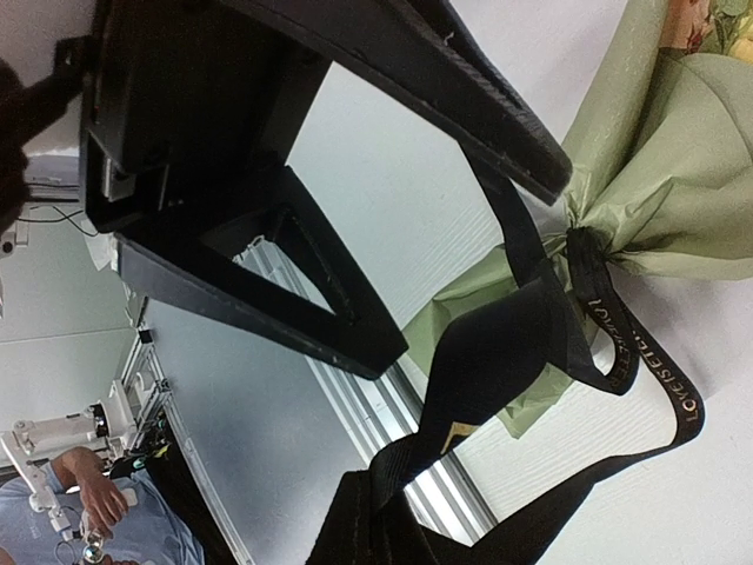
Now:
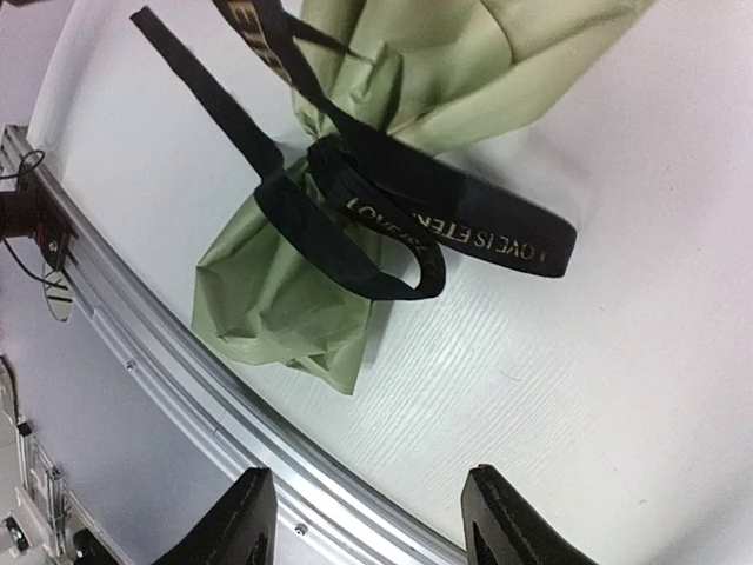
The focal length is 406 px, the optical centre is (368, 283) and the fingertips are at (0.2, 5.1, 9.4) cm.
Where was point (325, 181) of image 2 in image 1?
[578, 273]
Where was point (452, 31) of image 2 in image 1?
[725, 180]
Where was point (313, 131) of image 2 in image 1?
[574, 216]
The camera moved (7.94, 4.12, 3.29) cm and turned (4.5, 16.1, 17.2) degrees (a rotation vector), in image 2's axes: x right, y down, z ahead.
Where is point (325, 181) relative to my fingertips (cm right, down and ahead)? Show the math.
Match in image 1: (578, 273)
Lens distortion: too large to triangulate
Depth by eye ≈ 21.5 cm
Right of the camera = (x - centre x) · depth / focal length = (325 - 368) · 21.5 / 406 = -2.3 cm
Down from the camera = (y - centre y) · depth / focal length = (181 - 283) · 21.5 / 406 = -5.4 cm
Offset = (right, down, depth) - fingertips = (-2.3, -5.4, 21.5) - (0.2, 5.1, 9.4) = (-2.5, -10.5, 12.1) cm
Would the fingertips close on that exact spot? no
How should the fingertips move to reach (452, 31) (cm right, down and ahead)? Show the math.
Match in image 1: (725, 180)
Lens distortion: too large to triangulate
Depth by eye ≈ 18.3 cm
Right of the camera ≈ 4.4 cm
Down from the camera ≈ -13.3 cm
Offset = (right, down, depth) - fingertips = (4.4, -13.3, 18.3) - (0.2, 5.1, 9.4) = (4.2, -18.4, 8.9) cm
Would the fingertips close on that exact spot? no
